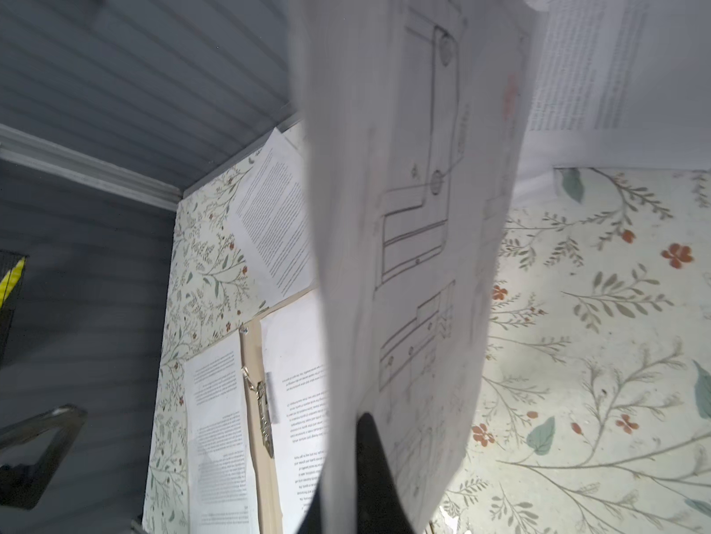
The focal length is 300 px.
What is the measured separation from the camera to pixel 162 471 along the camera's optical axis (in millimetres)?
632

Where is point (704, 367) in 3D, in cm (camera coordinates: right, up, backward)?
(24.2, -6.5, -20.7)

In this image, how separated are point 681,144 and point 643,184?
3.5 cm

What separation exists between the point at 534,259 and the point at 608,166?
0.307 feet

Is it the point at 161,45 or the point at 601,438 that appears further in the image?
the point at 161,45

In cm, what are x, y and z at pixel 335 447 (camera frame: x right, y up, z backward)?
(-0.5, -4.2, -7.5)

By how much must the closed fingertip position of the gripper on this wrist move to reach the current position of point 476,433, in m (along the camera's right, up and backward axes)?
(0.115, -0.099, -0.192)

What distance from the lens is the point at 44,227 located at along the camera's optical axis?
2.105ft

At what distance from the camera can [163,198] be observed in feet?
2.72

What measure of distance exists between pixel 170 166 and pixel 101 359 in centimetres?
44.7

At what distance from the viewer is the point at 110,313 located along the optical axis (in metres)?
0.71

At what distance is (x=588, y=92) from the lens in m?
0.27

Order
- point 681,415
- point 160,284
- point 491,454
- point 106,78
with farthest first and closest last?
point 160,284, point 106,78, point 491,454, point 681,415

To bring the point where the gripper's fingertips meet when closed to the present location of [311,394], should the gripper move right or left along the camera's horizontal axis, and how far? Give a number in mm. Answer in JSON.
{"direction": "left", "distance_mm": 60}

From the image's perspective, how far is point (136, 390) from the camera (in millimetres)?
724

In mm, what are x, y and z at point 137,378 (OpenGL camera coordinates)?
(-523, -249, -729)

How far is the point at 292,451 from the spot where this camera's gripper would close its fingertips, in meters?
0.39

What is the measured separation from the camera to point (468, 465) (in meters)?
0.29

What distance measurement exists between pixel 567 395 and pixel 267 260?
1.473ft

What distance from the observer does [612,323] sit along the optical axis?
0.785 feet

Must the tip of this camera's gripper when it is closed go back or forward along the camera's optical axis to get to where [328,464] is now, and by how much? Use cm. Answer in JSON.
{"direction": "back", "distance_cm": 2.4}

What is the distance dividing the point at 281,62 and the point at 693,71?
1.602 feet

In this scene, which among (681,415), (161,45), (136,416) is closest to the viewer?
(681,415)

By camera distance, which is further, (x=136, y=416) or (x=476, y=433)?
(x=136, y=416)

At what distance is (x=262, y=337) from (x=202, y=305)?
0.23 metres

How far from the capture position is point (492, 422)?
0.28 m

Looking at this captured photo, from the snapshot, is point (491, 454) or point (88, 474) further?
point (88, 474)
